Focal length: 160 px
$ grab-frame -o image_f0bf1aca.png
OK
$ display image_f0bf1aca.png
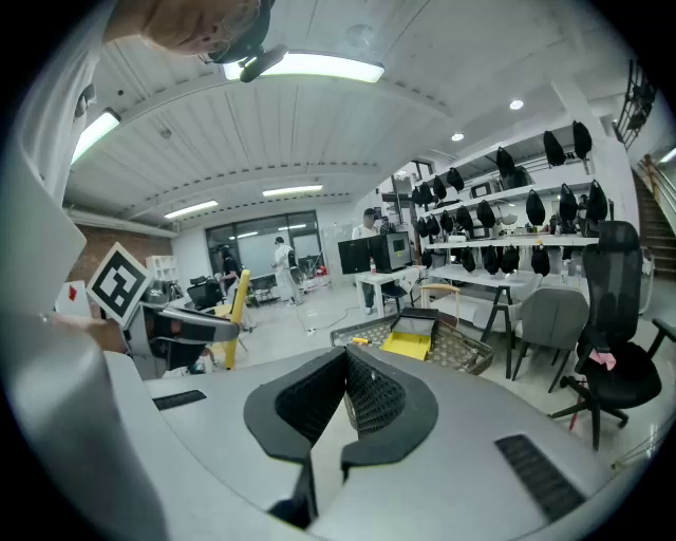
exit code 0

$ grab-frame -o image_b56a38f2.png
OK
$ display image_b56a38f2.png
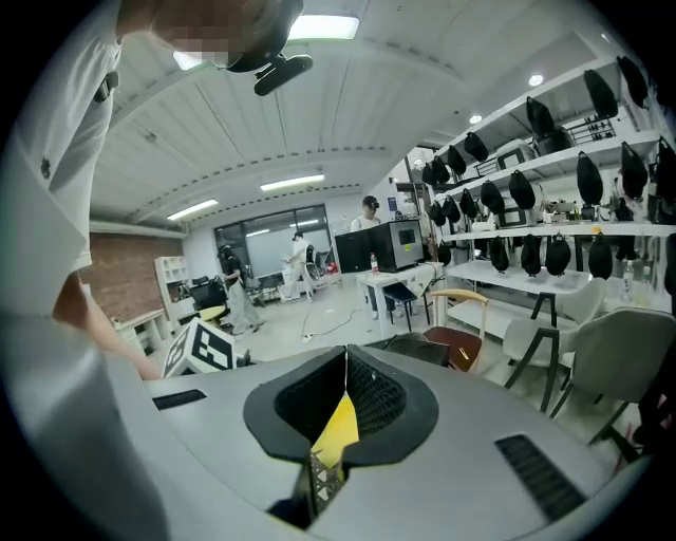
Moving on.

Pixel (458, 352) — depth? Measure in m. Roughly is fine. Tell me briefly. I'd say 0.7m.
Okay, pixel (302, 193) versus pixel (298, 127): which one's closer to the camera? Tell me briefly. Closer: pixel (298, 127)
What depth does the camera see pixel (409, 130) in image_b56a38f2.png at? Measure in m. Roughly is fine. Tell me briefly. I'd estimate 2.0m.
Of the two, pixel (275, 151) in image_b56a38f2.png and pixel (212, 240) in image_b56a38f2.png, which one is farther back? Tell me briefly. Pixel (212, 240) in image_b56a38f2.png, by depth.
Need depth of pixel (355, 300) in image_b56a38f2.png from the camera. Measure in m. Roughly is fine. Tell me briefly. Its depth is about 3.2m.
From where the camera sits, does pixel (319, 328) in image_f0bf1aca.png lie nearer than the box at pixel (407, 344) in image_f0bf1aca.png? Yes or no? No
